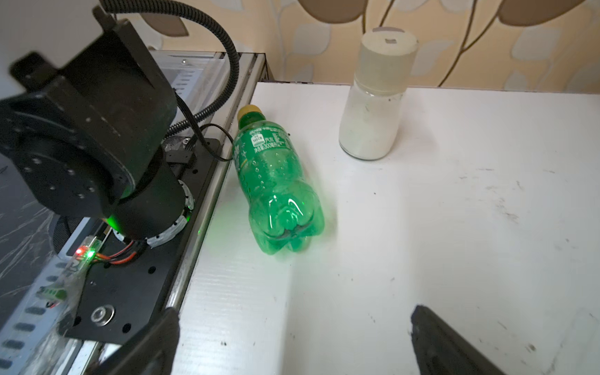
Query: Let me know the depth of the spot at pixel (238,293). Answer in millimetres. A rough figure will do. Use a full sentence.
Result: The spot at pixel (238,293) has a depth from the camera of 195 millimeters.
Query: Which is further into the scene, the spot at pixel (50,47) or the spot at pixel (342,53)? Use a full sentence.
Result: Of the spot at pixel (50,47) and the spot at pixel (342,53), the one sitting further away is the spot at pixel (342,53).
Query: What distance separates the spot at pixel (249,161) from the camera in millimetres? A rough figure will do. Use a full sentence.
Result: Measured from the camera, the spot at pixel (249,161) is 202 millimeters away.
